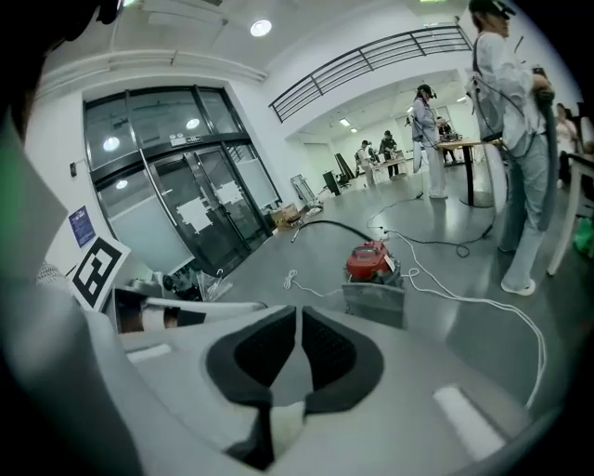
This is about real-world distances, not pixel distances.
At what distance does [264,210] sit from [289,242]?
1.372 metres

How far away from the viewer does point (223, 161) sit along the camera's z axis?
104.04 inches

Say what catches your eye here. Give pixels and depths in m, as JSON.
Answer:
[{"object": "black hose", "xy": [327, 221], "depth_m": 2.607}, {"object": "vacuum cleaner", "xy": [368, 260], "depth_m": 0.647}]

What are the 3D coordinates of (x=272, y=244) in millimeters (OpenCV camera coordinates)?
(-518, 146, 2878)

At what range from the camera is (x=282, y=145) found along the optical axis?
3841 millimetres

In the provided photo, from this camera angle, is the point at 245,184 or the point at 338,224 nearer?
the point at 338,224

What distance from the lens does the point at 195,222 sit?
6.991 feet

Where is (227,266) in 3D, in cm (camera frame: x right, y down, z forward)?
(-132.9, 56.1, 249.8)

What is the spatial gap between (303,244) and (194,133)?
10.918ft

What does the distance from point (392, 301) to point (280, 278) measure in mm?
1306

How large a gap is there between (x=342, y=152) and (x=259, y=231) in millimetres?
7667

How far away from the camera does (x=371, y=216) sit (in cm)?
200.3

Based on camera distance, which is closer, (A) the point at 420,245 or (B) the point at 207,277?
(A) the point at 420,245

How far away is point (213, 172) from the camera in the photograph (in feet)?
8.092

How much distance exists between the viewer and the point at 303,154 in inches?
185.94

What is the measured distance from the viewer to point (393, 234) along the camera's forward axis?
138.3 cm

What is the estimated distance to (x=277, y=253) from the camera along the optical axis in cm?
232.4

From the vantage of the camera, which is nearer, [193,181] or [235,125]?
[193,181]
